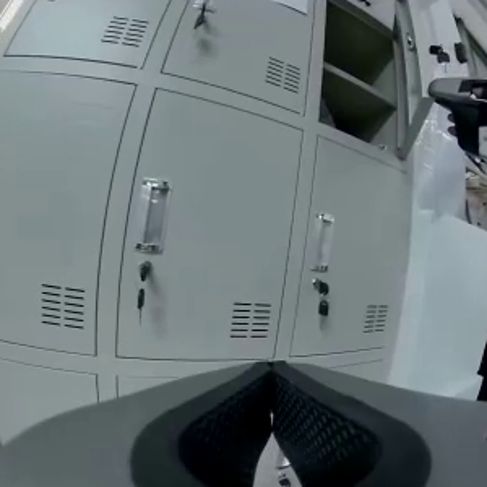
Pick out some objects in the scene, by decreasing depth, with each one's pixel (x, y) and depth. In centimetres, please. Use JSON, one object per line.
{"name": "gray metal locker", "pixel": [356, 254], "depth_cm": 48.0}
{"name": "gray metal locker", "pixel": [206, 249], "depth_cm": 37.0}
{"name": "gray metal locker", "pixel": [127, 385], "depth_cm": 32.3}

